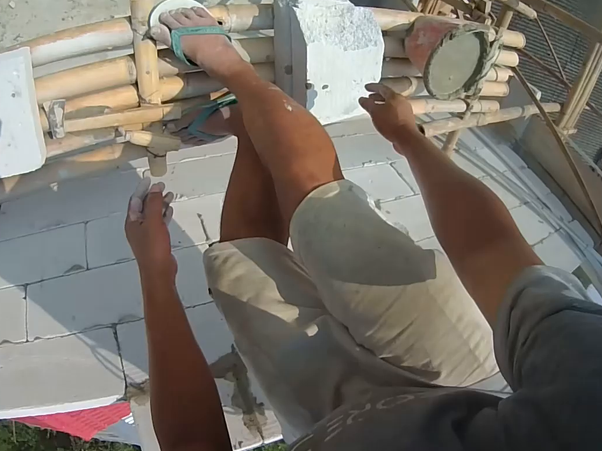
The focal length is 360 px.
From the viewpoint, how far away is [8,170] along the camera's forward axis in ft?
1.759

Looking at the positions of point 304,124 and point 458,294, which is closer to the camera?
point 458,294

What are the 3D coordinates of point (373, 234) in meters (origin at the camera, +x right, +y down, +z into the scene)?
(0.088, 0.011, 0.424)

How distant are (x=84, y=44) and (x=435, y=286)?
740mm

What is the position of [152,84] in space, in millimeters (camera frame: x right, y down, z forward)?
(-312, -301, 673)

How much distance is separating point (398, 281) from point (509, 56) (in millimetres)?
1193

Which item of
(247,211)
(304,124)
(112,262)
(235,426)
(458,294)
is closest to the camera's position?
(458,294)

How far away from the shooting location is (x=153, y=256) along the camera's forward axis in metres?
0.467

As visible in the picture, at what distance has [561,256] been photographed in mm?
1239

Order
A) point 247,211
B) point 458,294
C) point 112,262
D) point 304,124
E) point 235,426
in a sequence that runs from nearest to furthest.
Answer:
point 458,294, point 304,124, point 247,211, point 235,426, point 112,262

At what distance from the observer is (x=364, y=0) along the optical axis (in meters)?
2.219

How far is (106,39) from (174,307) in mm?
539

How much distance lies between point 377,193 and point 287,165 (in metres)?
0.848

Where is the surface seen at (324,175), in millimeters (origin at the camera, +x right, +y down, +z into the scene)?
(31, -65, 467)

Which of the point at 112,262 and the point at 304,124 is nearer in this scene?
the point at 304,124

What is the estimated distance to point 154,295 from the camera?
440 millimetres

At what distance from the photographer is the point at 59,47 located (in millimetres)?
517

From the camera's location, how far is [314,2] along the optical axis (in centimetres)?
63.0

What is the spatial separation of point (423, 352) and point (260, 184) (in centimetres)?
39.0

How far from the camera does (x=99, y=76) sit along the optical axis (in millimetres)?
602

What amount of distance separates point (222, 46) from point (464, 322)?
0.640 metres

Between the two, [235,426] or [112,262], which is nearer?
[235,426]

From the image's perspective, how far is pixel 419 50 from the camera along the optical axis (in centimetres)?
85.9
